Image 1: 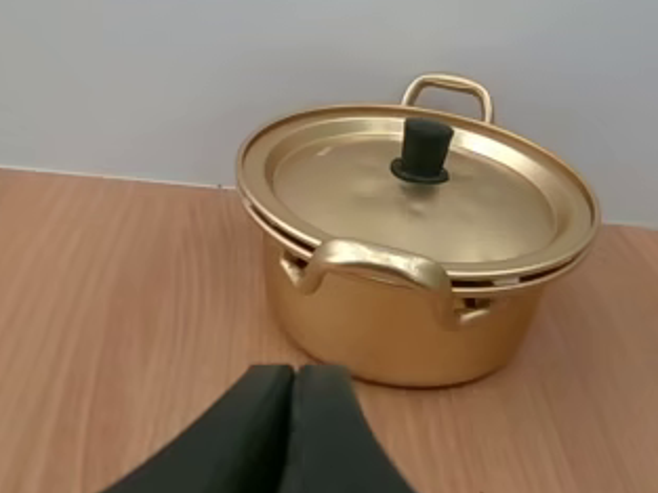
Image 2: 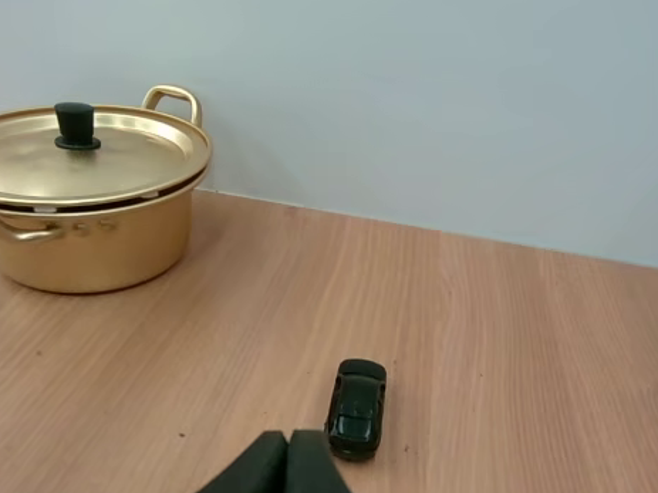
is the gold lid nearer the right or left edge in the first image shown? right
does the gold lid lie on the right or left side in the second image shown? left
